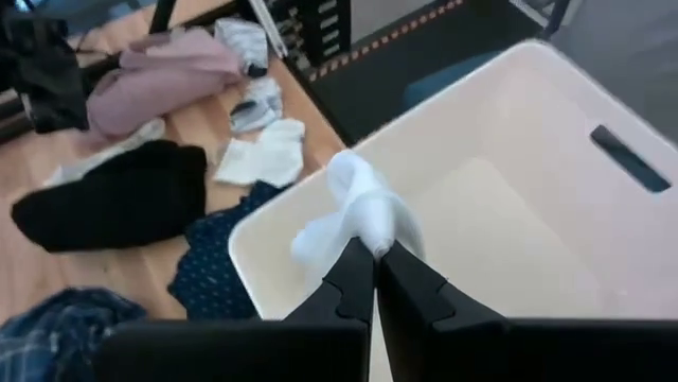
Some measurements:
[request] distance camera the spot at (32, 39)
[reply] 40.3 cm
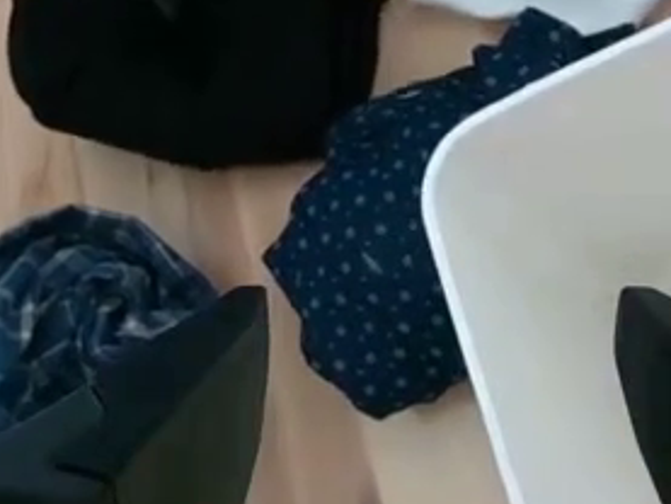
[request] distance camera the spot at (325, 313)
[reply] 38.5 cm
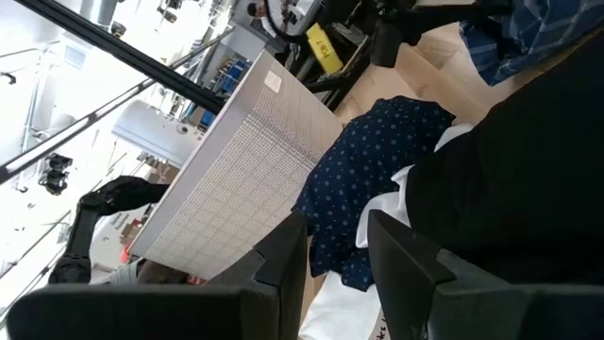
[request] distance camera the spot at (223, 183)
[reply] 42.8 cm
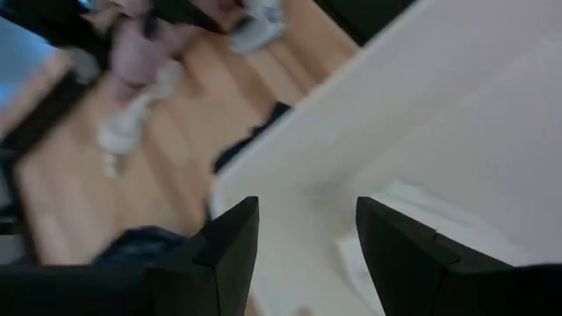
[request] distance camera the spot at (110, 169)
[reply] 54.6 cm
